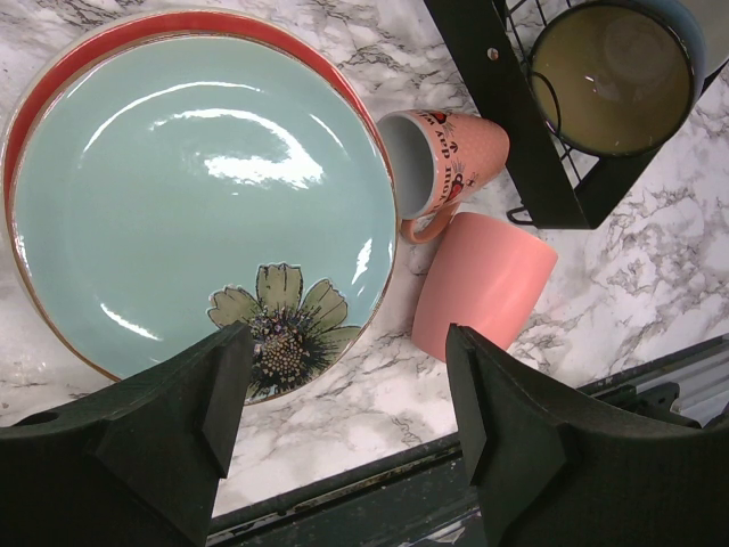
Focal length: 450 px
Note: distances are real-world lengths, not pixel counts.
The spot at pixel (340, 253) and the spot at pixel (572, 290) are 29.5 centimeters apart.
The spot at pixel (628, 423) has a depth from the camera of 6.8 centimeters.
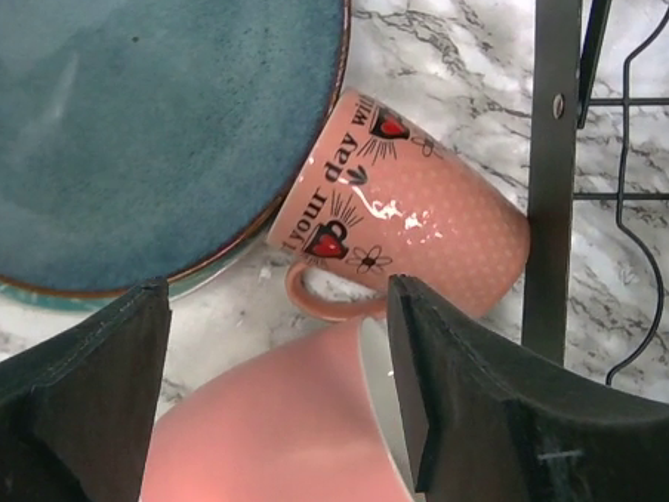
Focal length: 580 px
The spot at pixel (128, 45) and the spot at pixel (509, 88) are 16.4 centimeters apart.
The spot at pixel (385, 492) has a depth from the camera of 19.4 centimeters.
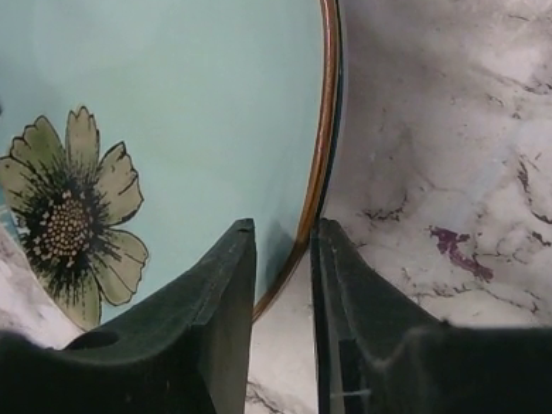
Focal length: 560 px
The spot at pixel (457, 46) and the spot at pixel (20, 97) are 18.5 centimeters apart.
The spot at pixel (288, 346) has a depth from the camera of 23.8 centimeters.
